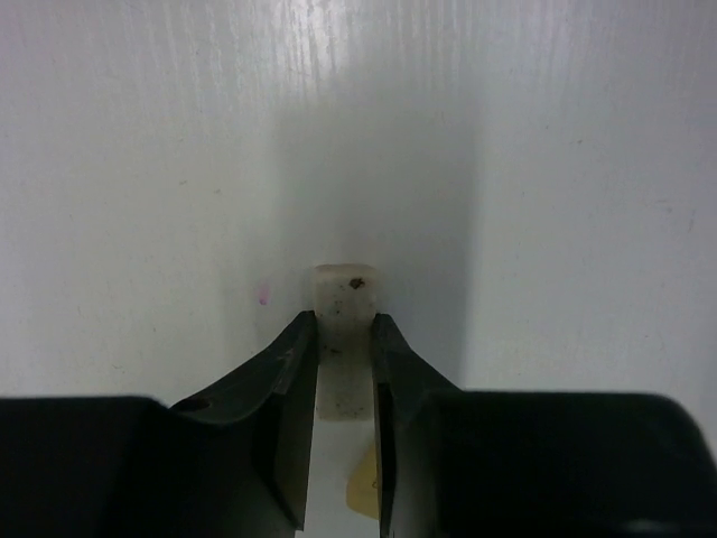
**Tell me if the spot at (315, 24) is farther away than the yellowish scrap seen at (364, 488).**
no

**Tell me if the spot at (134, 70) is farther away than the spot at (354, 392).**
no

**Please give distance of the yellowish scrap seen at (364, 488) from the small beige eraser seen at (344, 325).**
roughly 3 inches

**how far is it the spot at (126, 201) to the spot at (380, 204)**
roughly 3 inches

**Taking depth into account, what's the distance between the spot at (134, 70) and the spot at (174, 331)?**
roughly 3 inches

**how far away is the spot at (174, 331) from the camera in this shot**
roughly 6 inches

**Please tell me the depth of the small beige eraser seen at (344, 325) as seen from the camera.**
roughly 6 inches

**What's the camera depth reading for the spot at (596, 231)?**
roughly 6 inches

